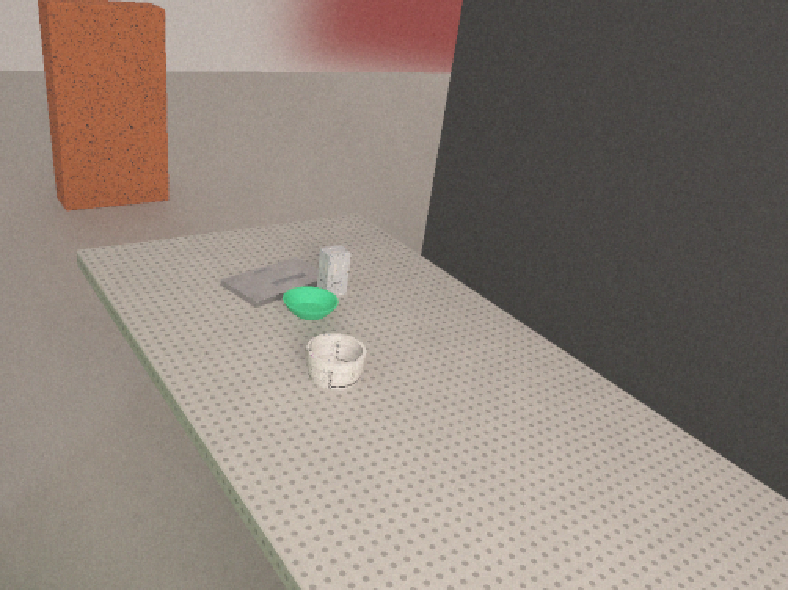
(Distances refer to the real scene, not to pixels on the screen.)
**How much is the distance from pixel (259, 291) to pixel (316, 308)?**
around 94 millimeters

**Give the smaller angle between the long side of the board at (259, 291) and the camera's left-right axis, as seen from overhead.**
around 48 deg

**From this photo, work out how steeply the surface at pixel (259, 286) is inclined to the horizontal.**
around 0 deg

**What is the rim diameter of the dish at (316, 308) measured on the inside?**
around 79 millimeters

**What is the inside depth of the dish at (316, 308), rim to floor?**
around 20 millimeters

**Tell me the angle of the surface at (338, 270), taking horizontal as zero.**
around 90 deg

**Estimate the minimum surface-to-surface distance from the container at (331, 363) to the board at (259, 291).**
around 168 millimeters

